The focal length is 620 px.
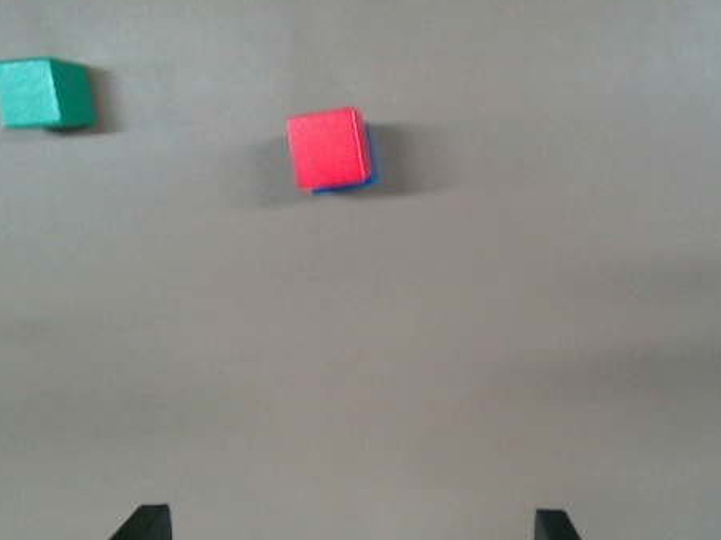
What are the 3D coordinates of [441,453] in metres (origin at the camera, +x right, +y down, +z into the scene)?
(0.077, 0.174, 0.572)

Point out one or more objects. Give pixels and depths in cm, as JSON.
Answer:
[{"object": "red block", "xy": [325, 147], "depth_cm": 44.4}]

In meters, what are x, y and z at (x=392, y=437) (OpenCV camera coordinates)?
(0.030, 0.158, 0.574)

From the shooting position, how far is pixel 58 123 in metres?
0.501

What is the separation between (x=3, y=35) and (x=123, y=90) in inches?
4.23

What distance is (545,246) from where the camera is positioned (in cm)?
52.4

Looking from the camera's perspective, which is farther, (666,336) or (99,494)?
(99,494)

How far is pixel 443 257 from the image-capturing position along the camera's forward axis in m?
0.536

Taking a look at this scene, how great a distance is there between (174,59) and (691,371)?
0.524 m

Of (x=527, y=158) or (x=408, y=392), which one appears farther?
(x=408, y=392)

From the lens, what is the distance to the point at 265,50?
0.520m

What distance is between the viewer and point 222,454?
0.597 m

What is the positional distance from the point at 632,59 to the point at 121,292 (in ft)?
1.587

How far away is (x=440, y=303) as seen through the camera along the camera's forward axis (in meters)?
0.545

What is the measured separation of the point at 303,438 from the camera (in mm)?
585

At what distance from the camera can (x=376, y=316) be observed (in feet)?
1.816

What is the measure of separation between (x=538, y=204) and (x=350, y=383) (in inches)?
9.13

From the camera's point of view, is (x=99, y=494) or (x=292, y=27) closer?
(x=292, y=27)
